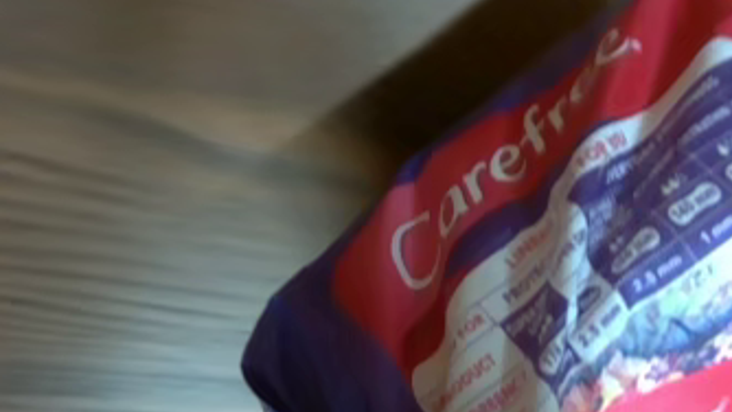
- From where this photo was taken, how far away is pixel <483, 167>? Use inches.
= 4
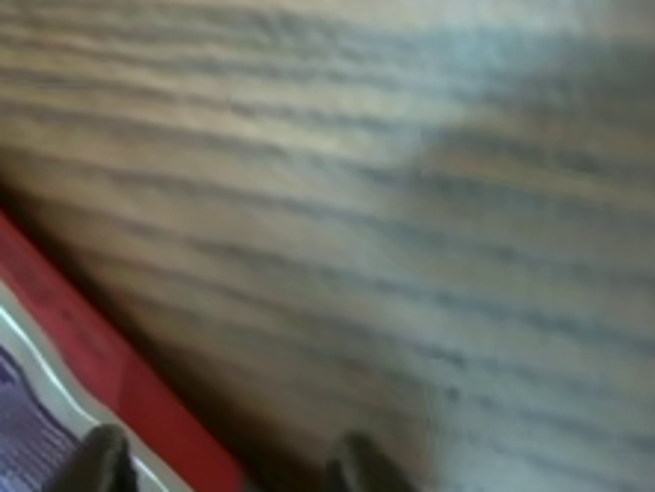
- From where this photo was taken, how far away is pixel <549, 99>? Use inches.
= 6
